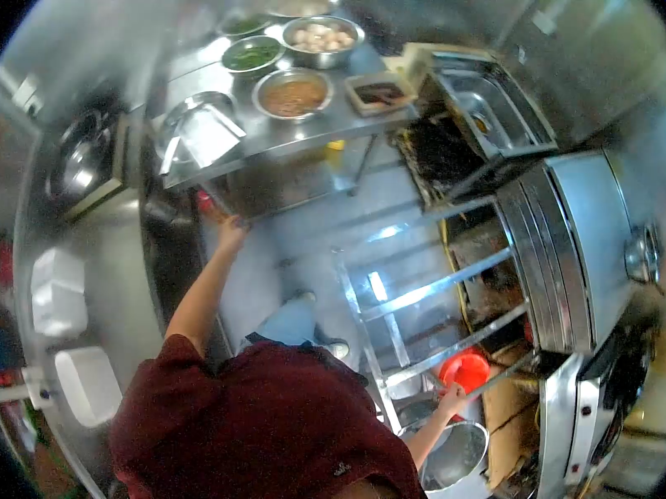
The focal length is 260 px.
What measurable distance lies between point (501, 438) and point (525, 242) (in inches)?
55.45

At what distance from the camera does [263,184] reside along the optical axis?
1399mm

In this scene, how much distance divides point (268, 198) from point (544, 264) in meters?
1.393

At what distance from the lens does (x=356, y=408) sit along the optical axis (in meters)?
0.304

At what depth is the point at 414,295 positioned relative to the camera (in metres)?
0.747

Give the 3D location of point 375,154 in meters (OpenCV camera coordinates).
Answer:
(0.253, -0.568, 1.439)

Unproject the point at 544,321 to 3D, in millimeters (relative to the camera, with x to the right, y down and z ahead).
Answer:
(760, 264, 663)

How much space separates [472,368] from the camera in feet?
3.584

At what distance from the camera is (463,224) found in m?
1.171

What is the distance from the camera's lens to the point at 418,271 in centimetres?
143.6

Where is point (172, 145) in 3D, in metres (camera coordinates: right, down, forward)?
(-0.443, -0.283, 0.558)

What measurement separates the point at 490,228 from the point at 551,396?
77.8 cm

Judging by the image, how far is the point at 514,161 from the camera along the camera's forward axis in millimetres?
750

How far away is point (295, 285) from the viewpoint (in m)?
1.467

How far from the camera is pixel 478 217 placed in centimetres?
101.4
